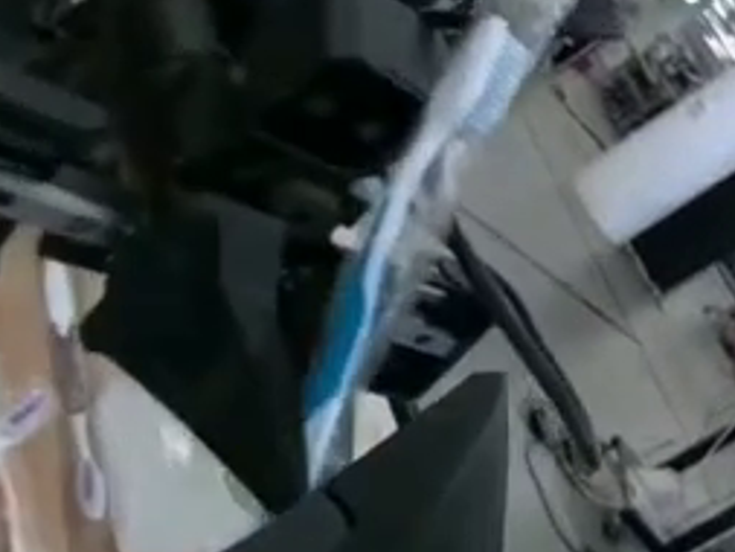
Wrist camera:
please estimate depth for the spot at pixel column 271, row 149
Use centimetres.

roughly 28.0 centimetres

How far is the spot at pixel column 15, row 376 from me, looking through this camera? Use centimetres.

roughly 54.4 centimetres

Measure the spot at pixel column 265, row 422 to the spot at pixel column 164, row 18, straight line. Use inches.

roughly 6.3 inches

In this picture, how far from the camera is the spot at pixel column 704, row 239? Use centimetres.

roughly 616.0 centimetres

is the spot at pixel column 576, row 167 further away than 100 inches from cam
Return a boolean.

true

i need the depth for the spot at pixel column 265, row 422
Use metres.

roughly 0.235 metres

